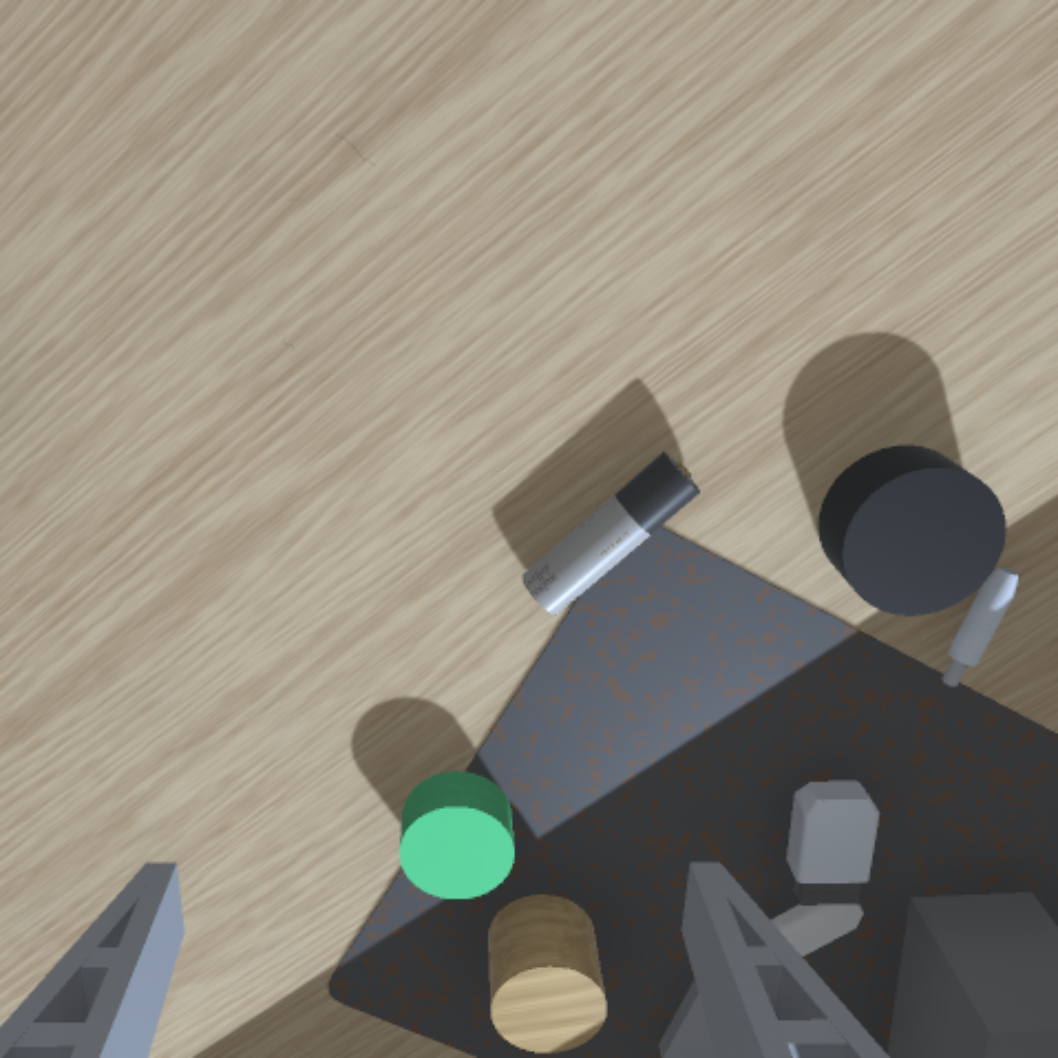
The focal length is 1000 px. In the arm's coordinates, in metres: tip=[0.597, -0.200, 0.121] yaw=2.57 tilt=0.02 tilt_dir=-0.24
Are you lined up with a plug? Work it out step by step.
Plug: at (981, 623)
Where the gripper would land: (448, 446)
Gap right in the picture ≈ 0.188 m
Gap up in the picture ≈ -0.060 m
Picture right, in the arm's axes = (cos(yaw), sin(yaw)) = (cos(2.57), sin(2.57)) = (-0.841, 0.541)
Picture up, in the arm's axes = (-sin(yaw), cos(yaw)) = (-0.541, -0.841)
Move = gap right × picture right + gap up × picture up = 0.188 × (-0.841, 0.541) + (-0.060) × (-0.541, -0.841) = (-0.126, 0.152) m
Goal = tip + move = (0.597, -0.200) + (-0.126, 0.152) = (0.471, -0.048) m
Length of the move = √((-0.126)² + 0.152²) = 0.197 m
Lined up (within 0.02 m)? 0.197 ≥ 0.02, so no
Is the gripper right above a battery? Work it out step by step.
Battery: at (610, 533)
Where the gripper would land: (448, 446)
Gap right in the picture ≈ 0.055 m
Gap up in the picture ≈ -0.024 m
Picture right, in the arm's axes = (cos(yaw), sin(yaw)) = (cos(2.57), sin(2.57)) = (-0.841, 0.541)
Picture up, in the arm's axes = (-sin(yaw), cos(yaw)) = (-0.541, -0.841)
Move = gap right × picture right + gap up × picture up = 0.055 × (-0.841, 0.541) + (-0.024) × (-0.541, -0.841) = (-0.033, 0.050) m
Goal = tip + move = (0.597, -0.200) + (-0.033, 0.050) = (0.564, -0.150) m
Length of the move = √((-0.033)² + 0.050²) = 0.060 m
Lined up (within 0.02 m)? 0.060 ≥ 0.02, so no
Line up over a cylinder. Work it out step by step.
Cylinder: at (456, 836)
Where the gripper would land: (448, 446)
Gap right in the picture ≈ 0.003 m
Gap up in the picture ≈ -0.144 m
Picture right, in the arm's axes = (cos(yaw), sin(yaw)) = (cos(2.57), sin(2.57)) = (-0.841, 0.541)
Picture up, in the arm's axes = (-sin(yaw), cos(yaw)) = (-0.541, -0.841)
Move = gap right × picture right + gap up × picture up = 0.003 × (-0.841, 0.541) + (-0.144) × (-0.541, -0.841) = (0.075, 0.123) m
Goal = tip + move = (0.597, -0.200) + (0.075, 0.123) = (0.672, -0.077) m
Length of the move = √(0.075² + 0.123²) = 0.144 m
Lined up before the move (within 0.02 m)? 0.144 ≥ 0.02, so no
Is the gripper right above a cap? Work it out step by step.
Cap: at (911, 531)
Where the gripper would land: (448, 446)
Gap right in the picture ≈ 0.151 m
Gap up in the picture ≈ -0.020 m
Picture right, in the arm's axes = (cos(yaw), sin(yaw)) = (cos(2.57), sin(2.57)) = (-0.841, 0.541)
Picture up, in the arm's axes = (-sin(yaw), cos(yaw)) = (-0.541, -0.841)
Move = gap right × picture right + gap up × picture up = 0.151 × (-0.841, 0.541) + (-0.020) × (-0.541, -0.841) = (-0.116, 0.099) m
Goal = tip + move = (0.597, -0.200) + (-0.116, 0.099) = (0.481, -0.101) m
Length of the move = √((-0.116)² + 0.099²) = 0.153 m
Lined up (within 0.02 m)? 0.153 ≥ 0.02, so no
